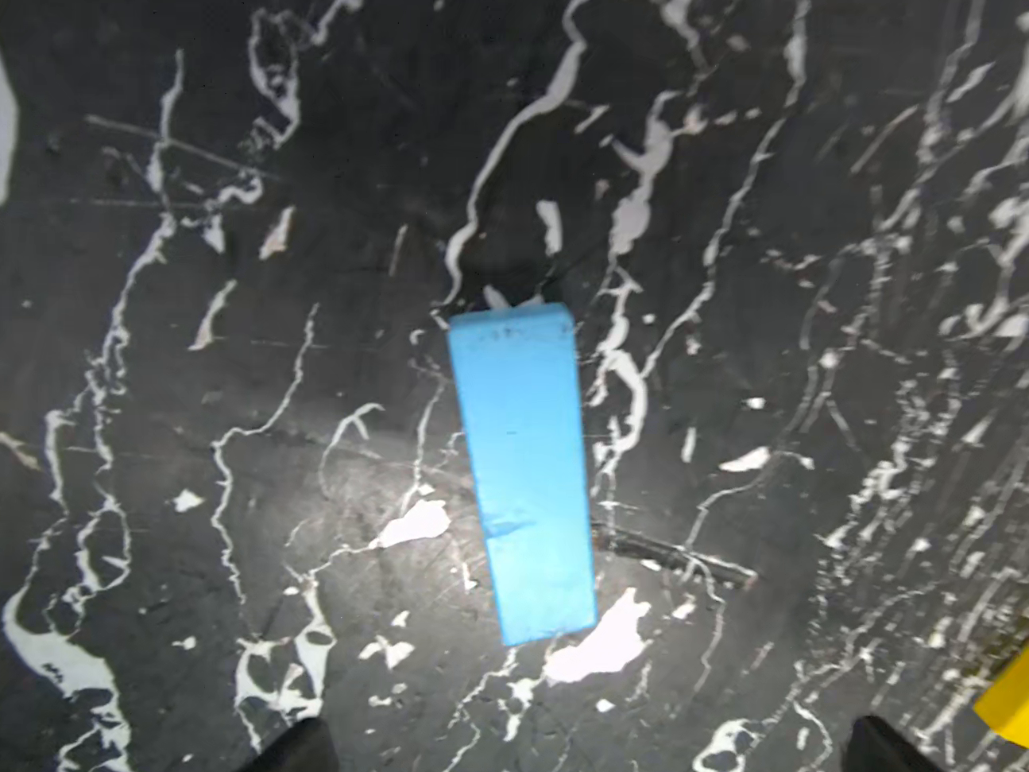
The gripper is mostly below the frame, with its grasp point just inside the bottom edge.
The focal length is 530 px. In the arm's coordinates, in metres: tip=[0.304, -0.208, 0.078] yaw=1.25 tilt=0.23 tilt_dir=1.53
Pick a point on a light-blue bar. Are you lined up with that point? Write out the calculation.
Light-blue bar: at (522, 472)
Going straight down, the gripper lands at: (545, 555)
Offset right in the picture ≈ -0.006 m
Offset up in the picture ≈ 0.023 m
Picture right, in the arm's axes = (cos(yaw), sin(yaw)) = (cos(1.25), sin(1.25)) = (0.315, 0.949)
Picture up, in the arm's axes = (-sin(yaw), cos(yaw)) = (-0.949, 0.315)
Move = offset right × picture right + offset up × picture up = -0.006 × (0.315, 0.949) + 0.023 × (-0.949, 0.315) = (-0.024, 0.002) m
Goal = tip + move = (0.304, -0.208) + (-0.024, 0.002) = (0.280, -0.206) m
Distance to move = √((-0.024)² + 0.002²) = 0.024 m
Lined up (within 0.02 m)? 0.024 ≥ 0.02, so no
